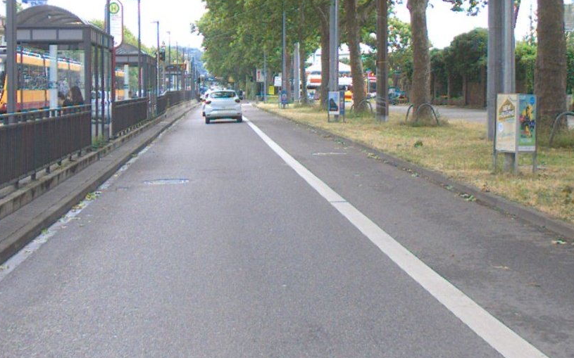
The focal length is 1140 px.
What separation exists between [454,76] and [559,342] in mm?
69185

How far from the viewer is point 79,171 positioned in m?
20.0

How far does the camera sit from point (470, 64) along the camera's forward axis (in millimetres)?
69767

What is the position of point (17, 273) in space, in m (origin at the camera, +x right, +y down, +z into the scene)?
(-2.34, 0.78, 9.87)

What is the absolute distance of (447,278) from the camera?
9.32 m

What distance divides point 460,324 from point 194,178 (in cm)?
1259

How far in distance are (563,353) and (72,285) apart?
4.12 metres

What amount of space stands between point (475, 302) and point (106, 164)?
14.7 metres

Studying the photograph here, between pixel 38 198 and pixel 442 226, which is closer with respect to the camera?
pixel 442 226

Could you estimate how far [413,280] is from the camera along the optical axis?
9.18 m

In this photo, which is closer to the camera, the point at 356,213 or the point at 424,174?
the point at 356,213

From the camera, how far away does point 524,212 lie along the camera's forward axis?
1351cm

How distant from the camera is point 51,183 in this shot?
656 inches

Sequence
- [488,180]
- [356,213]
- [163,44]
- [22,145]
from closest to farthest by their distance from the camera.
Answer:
[356,213], [22,145], [488,180], [163,44]

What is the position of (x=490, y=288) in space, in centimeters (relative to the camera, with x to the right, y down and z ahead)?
(153, 78, 877)

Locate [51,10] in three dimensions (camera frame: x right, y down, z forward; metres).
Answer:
(-5.00, -3.40, 23.81)

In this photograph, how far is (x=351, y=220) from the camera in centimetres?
1315

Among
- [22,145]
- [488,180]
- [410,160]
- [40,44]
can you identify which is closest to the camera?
[22,145]

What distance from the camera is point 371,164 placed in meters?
21.7

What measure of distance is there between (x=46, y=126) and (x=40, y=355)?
35.4 feet

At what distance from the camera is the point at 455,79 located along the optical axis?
7515 cm

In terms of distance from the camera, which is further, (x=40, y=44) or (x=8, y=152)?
(x=40, y=44)

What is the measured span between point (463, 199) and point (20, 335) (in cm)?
892
